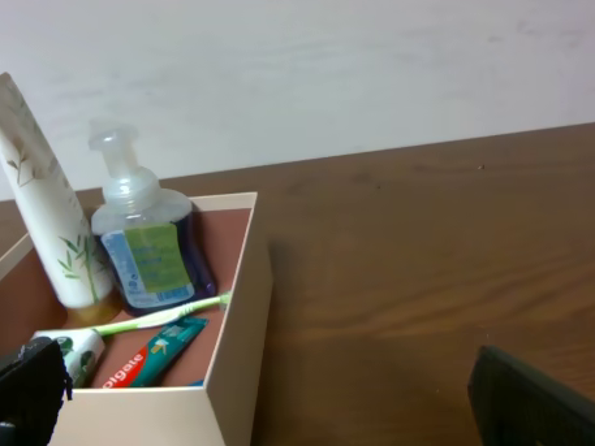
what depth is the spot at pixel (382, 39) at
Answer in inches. 20.8 inches.
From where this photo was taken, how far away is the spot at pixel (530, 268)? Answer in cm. That's 36.5 centimeters.
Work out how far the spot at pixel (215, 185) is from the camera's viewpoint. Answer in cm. I'd say 57.7 centimeters.
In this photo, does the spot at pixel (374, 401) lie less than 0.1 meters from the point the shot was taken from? No
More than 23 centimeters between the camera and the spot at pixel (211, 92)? Yes
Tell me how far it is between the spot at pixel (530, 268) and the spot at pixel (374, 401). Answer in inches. Roughly 7.4 inches in a straight line.
